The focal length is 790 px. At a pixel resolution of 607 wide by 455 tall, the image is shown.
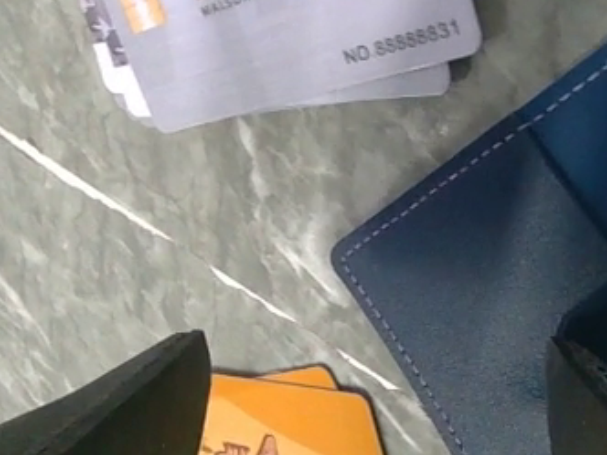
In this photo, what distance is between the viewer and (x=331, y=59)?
0.492ft

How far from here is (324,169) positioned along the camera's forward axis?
0.168 m

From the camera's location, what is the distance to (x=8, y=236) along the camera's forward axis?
258 mm

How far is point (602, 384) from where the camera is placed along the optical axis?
10.8cm

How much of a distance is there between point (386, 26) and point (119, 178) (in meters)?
0.097

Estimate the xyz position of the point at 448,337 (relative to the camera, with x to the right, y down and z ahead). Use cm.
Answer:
(3.1, 2.3, 16.3)

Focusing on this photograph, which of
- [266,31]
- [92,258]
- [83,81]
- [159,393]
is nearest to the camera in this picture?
[159,393]

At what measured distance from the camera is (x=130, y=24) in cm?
17.9

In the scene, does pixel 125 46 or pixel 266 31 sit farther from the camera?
pixel 125 46

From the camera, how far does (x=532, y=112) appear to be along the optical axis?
13.3cm

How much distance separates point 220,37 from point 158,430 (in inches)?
3.23

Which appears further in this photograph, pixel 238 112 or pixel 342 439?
pixel 342 439

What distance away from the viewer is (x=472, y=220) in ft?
0.487

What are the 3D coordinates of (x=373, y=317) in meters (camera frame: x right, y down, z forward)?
(0.016, 0.020, 0.174)

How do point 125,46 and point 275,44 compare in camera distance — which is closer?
point 275,44

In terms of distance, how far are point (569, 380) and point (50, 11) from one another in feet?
0.496

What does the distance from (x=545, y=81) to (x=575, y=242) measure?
2.9 cm

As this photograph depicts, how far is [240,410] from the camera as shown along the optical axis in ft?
0.719

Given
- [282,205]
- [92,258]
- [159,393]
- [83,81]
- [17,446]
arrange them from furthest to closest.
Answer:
1. [92,258]
2. [83,81]
3. [282,205]
4. [159,393]
5. [17,446]

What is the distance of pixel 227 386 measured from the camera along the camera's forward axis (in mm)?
219

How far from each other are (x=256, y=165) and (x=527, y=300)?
0.068 meters

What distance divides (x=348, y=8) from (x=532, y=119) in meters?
0.039

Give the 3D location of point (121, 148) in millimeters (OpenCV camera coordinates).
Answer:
(-45, -19, 207)
